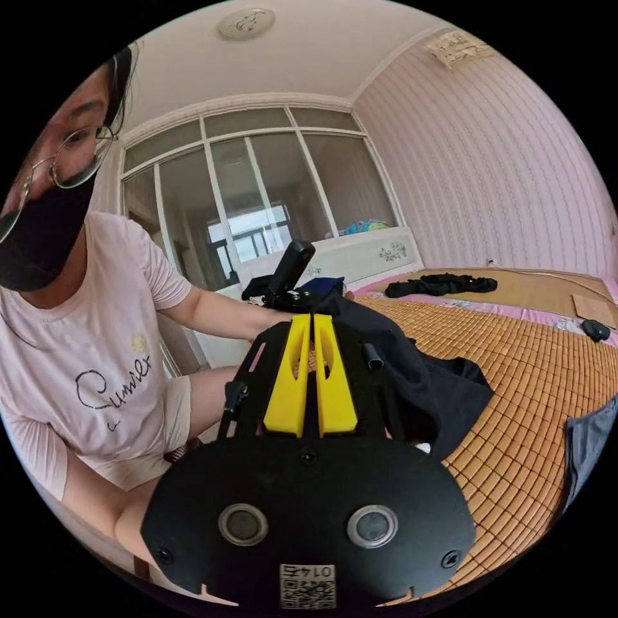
How much distance separates the camera from the spot at (237,290)?
Answer:
1.5 metres.
depth from camera for the spot at (386,175)
Answer:
1.8 metres.
Based on this photo, what's the distance between the spot at (293,387) and the spot at (307,208)?
Answer:
1.9 metres.
